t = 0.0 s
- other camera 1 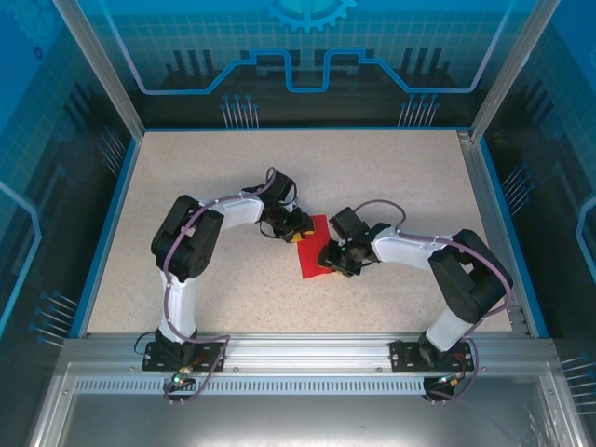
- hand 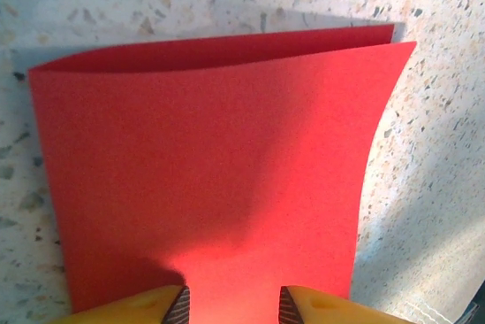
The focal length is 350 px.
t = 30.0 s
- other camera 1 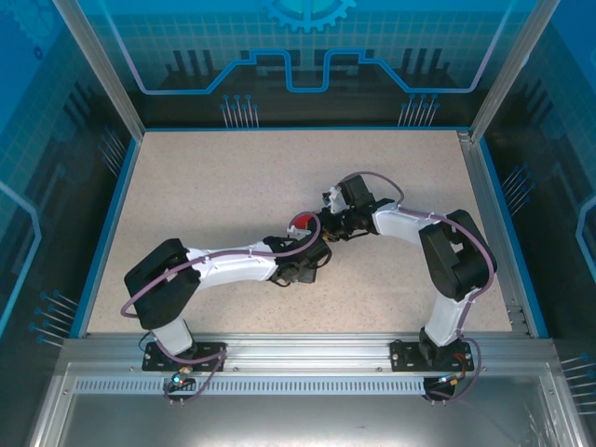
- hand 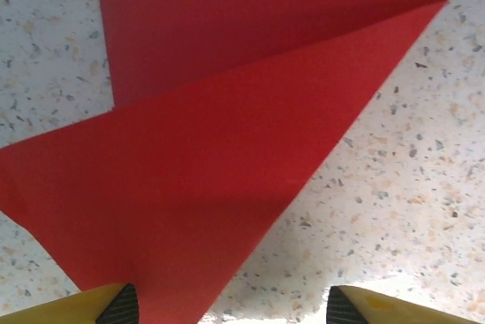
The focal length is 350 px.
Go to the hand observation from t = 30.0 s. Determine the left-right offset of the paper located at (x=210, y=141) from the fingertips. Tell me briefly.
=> Maybe 0.7 cm left.
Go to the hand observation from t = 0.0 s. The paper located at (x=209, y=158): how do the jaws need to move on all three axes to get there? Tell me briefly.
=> I'd say 0.5 cm left, 4.2 cm up and 0.0 cm forward.
